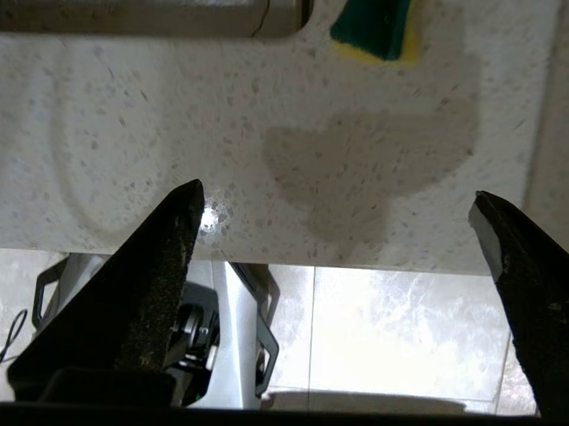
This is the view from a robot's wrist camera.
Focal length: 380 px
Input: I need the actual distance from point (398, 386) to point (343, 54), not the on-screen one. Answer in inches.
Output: Around 44.5 in, point to point.
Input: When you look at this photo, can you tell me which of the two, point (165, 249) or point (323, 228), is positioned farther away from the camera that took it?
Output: Point (323, 228), it's more distant.
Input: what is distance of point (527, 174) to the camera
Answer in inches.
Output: Roughly 6.3 in.
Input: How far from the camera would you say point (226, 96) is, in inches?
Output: Close to 6.6 in.
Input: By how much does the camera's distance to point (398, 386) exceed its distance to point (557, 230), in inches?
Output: By about 36.4 in.
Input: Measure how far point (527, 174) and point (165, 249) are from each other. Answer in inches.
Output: The distance is about 6.0 in.
